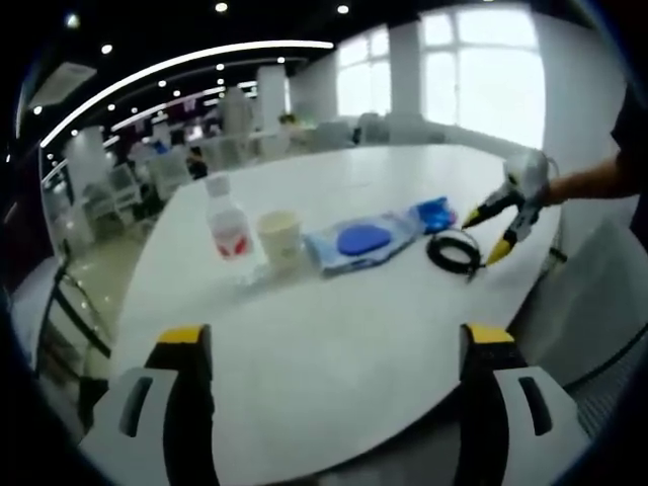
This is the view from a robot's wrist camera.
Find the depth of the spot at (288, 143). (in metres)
approx. 3.03 metres
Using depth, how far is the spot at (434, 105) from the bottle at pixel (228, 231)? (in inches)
approx. 121 inches
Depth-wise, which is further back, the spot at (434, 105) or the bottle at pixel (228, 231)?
the spot at (434, 105)
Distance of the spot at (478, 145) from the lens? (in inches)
approx. 76 inches
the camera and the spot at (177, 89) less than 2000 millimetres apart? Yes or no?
no
